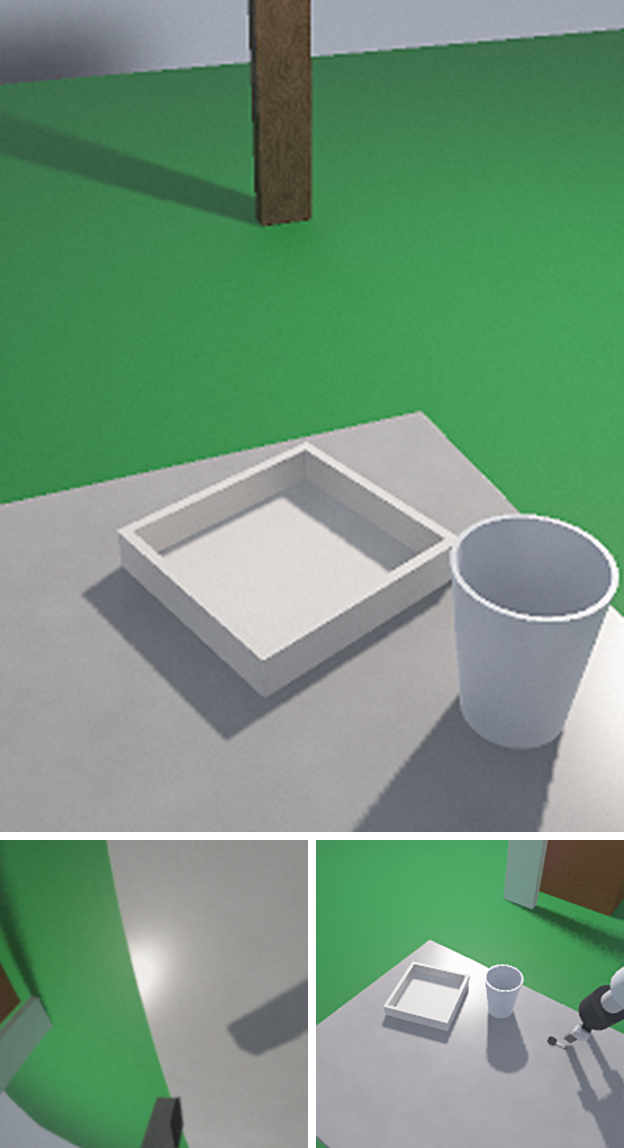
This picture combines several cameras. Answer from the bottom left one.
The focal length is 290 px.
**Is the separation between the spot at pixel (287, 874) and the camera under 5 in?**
yes

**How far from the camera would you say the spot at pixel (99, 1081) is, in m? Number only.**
1.975

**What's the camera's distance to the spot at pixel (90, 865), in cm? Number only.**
87.4

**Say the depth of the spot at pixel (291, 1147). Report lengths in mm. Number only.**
169

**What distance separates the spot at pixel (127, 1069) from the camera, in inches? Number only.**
64.7

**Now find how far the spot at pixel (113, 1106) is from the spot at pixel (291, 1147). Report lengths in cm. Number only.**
222.8

